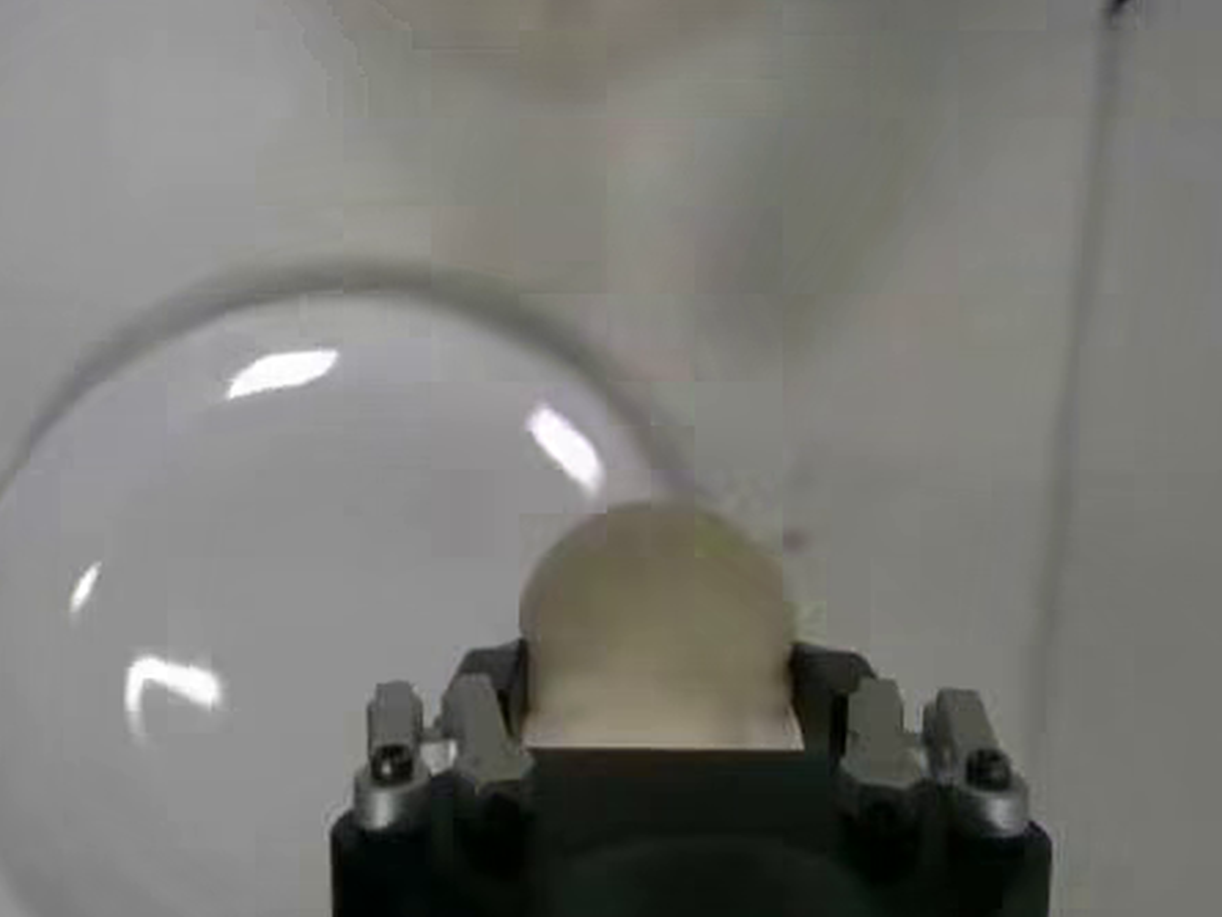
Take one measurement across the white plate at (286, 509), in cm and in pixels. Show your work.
Real size ≈ 29.6 cm
Edges: (20, 899), (468, 319)
Size in pixels = √((468 − 20)² + (899 − 319)²) = 733 px
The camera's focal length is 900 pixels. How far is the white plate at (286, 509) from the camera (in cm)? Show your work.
Depth = focal length × real size / size in pixels = 900 × 29.6 / 733 = 36.3 cm
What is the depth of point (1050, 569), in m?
0.475
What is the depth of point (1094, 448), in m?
0.476
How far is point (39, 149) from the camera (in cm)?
38.0
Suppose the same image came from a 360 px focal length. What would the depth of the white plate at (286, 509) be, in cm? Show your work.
Depth = focal length × real size / size in pixels = 360 × 29.6 / 733 = 14.5 cm
